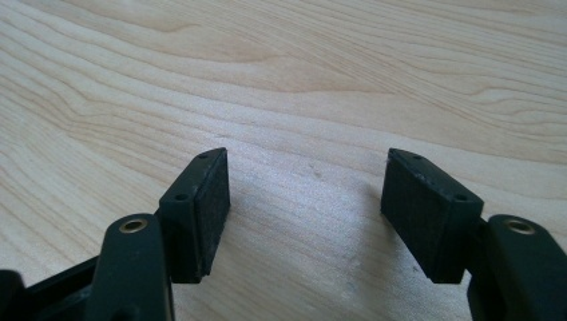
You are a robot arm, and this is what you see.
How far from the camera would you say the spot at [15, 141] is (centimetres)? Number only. 12.4
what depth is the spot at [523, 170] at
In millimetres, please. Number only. 117
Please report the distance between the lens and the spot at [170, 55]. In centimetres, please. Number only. 14.9
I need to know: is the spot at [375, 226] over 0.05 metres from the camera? yes
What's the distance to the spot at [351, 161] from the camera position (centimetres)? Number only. 12.0
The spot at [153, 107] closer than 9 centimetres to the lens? no
